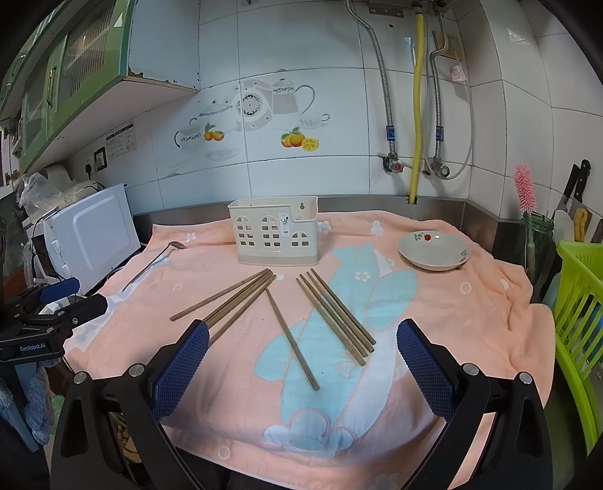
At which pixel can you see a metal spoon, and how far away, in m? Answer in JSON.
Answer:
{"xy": [178, 245], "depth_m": 0.610}

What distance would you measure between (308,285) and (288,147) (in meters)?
0.367

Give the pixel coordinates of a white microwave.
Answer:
(94,234)

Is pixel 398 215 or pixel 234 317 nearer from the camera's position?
pixel 234 317

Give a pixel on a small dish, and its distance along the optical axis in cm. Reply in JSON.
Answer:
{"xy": [433, 250], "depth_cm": 51.0}

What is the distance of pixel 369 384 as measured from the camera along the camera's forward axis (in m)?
0.250

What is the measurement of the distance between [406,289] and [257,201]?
1.245ft

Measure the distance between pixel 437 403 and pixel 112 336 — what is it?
0.503 m

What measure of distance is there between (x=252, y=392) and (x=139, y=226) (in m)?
0.757

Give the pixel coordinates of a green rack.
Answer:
(576,320)

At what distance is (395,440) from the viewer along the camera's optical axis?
0.591ft

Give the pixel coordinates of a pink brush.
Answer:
(525,190)

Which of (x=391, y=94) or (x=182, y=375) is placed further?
(x=391, y=94)

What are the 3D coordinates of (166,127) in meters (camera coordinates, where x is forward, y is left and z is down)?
(0.549, 0.416, -0.397)

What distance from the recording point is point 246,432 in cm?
20.5

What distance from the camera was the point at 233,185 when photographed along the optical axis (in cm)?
63.0

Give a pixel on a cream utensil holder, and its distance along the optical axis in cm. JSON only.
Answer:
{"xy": [277, 230], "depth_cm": 48.7}

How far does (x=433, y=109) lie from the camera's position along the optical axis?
1.484 feet

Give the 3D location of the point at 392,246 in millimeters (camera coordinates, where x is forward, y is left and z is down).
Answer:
(564, -234, -26)

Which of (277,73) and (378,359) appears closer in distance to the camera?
(378,359)

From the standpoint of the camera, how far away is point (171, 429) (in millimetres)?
196

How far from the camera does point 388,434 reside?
0.187m

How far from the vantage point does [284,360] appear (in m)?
0.298
